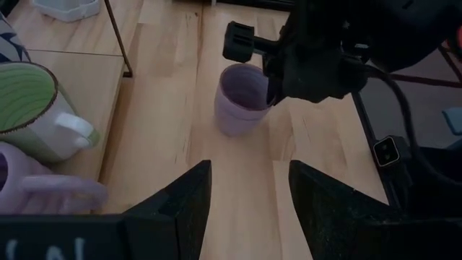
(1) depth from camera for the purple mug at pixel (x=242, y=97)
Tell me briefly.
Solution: Approximately 38.2 centimeters.
